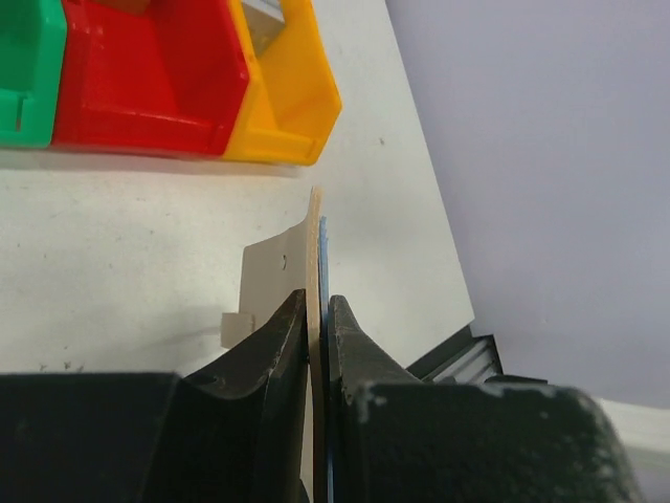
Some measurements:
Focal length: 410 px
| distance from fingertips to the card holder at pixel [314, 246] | 3.1 cm |
